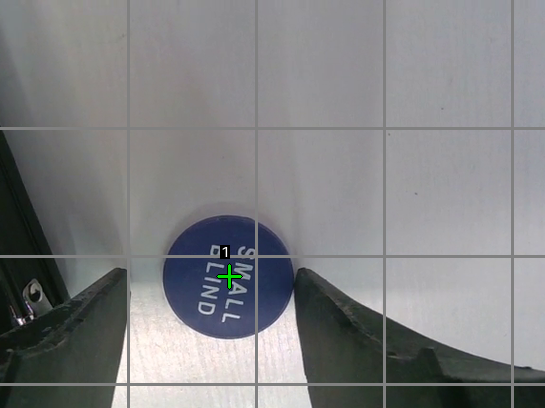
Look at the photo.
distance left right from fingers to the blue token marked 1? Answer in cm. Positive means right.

+0.6

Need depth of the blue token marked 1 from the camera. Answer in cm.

14.9

